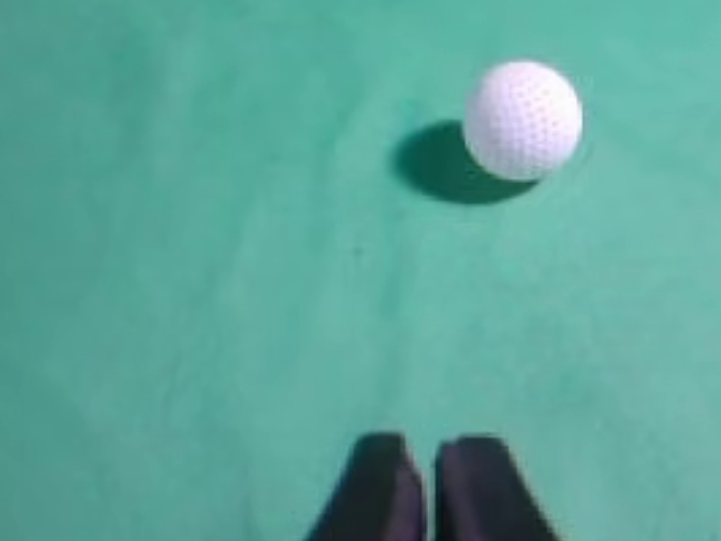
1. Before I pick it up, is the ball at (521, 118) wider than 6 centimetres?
No
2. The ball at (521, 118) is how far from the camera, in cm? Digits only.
43.9
